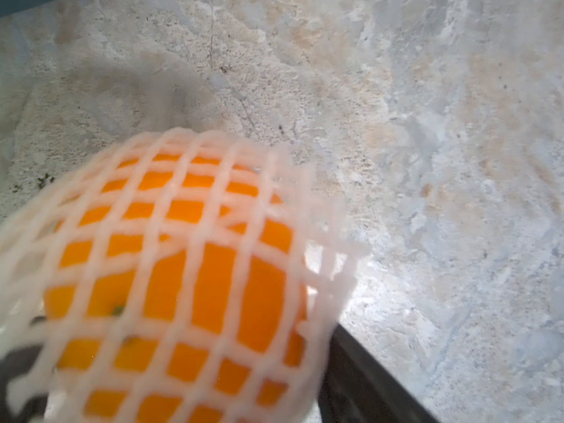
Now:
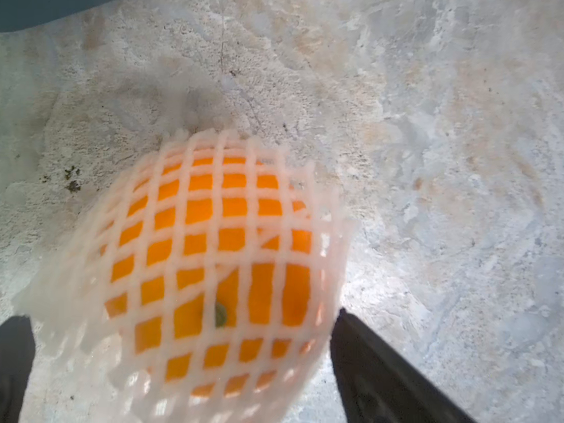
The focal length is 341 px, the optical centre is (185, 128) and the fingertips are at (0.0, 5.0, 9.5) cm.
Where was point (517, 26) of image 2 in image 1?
[535, 16]
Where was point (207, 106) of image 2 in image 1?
[195, 106]
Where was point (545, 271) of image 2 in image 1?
[563, 284]
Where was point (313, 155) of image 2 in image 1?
[312, 159]
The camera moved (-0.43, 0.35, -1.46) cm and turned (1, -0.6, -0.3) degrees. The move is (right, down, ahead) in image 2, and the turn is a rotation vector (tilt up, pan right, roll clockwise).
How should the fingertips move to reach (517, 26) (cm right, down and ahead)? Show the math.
Match in image 1: (535, 16)
Lens distortion: small
Corrected for the turn = (535, 16) rotated by (-1, 0.6, 0.3) degrees = (541, 23)
Disparity in x = 541 - 517 = 24 px
Pixels from centre = 541 - 185 = 356 px
Depth = (focal length × move right - pixels from centre × move ahead) / disparity = (341 × (-0.43) - 356 × (-1.46)) / 24 = (-146.63 - (-519.76)) / 24 = 373.13 / 24 = 15.5 cm
Right of the camera ≈ 15.1 cm
Down from the camera ≈ -4.4 cm
Offset = (right, down, depth) - fingertips = (15.1, -4.4, 15.5) - (0.0, 5.0, 9.5) = (15.1, -9.4, 6.0) cm
Between the fingers? no
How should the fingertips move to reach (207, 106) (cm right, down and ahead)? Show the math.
Match in image 1: (195, 106)
Lens distortion: small
Corrected for the turn = (195, 106) rotated by (-1, 0.6, 0.3) degrees = (199, 112)
Disparity in x = 199 - 207 = -8 px, too small to triangulate
Depth ≈ 15.1 cm
Right of the camera = (x - centre x) × depth / focal length = (207 - 185) × 15.1 / 341 = 1.0 cm
Down from the camera = (y - centre y) × depth / focal length = (106 - 128) × 15.1 / 341 = -1.0 cm
Offset = (right, down, depth) - fingertips = (1.0, -1.0, 15.1) - (0.0, 5.0, 9.5) = (1.0, -6.0, 5.6) cm
Between the fingers? no
